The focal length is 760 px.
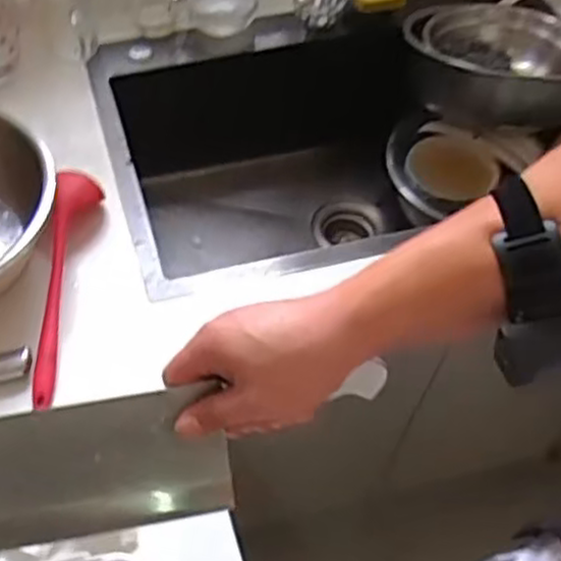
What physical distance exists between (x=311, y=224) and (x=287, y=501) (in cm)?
60.5

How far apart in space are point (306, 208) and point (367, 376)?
726 mm

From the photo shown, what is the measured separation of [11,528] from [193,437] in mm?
142

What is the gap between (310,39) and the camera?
3.813 ft

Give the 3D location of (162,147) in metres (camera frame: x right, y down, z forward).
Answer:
(-0.187, -0.210, 1.189)

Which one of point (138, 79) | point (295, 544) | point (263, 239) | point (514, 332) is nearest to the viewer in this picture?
point (514, 332)

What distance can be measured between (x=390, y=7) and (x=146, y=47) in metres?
0.373

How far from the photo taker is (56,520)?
51.7cm

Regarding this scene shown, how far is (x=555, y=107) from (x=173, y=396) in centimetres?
79.5

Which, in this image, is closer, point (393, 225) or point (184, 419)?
point (184, 419)

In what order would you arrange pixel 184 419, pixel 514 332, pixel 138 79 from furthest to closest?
1. pixel 138 79
2. pixel 184 419
3. pixel 514 332

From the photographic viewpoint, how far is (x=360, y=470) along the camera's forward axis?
152.8 centimetres

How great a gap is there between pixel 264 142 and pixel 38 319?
1.910ft

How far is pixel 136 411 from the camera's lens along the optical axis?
515 millimetres

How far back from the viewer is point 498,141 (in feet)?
3.517

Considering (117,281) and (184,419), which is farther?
(117,281)

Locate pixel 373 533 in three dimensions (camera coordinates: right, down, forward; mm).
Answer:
(182, 508, 1572)

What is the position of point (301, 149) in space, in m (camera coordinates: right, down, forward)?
(0.032, -0.212, 1.248)

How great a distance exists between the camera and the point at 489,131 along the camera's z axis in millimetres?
1057

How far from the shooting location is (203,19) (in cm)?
110.3

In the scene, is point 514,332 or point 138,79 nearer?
point 514,332

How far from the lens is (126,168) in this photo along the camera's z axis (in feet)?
3.089

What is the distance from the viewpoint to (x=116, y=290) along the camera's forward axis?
0.849m
